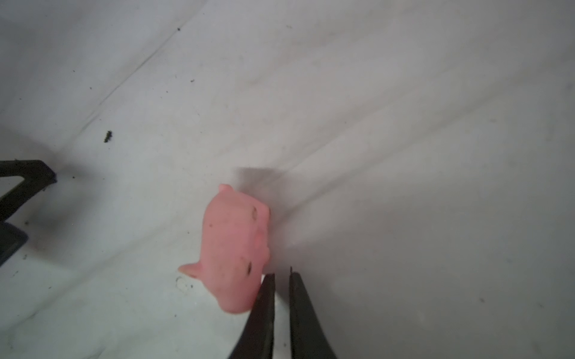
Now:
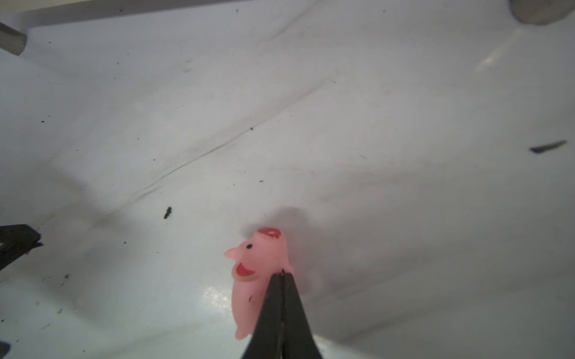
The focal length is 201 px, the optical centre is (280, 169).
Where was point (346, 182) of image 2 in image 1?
[275, 60]
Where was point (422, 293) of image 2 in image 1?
[355, 156]
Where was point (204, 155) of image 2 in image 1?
[136, 70]
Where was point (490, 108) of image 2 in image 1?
out of view
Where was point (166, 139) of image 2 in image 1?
[100, 64]
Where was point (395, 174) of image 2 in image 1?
[323, 38]
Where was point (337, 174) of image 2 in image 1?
[266, 54]
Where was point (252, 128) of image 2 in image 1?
[179, 29]
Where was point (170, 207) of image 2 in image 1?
[110, 131]
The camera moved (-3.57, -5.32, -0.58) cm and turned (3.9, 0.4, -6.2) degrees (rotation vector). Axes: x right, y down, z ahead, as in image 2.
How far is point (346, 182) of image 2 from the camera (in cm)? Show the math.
Match in image 1: (275, 60)
Lens distortion: small, but non-square pixels can throw off triangulation
Depth ~ 11.5 cm
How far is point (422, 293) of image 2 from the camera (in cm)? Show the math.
Match in image 1: (355, 156)
Lens distortion: small, but non-square pixels can throw off triangulation
Depth ~ 9.9 cm
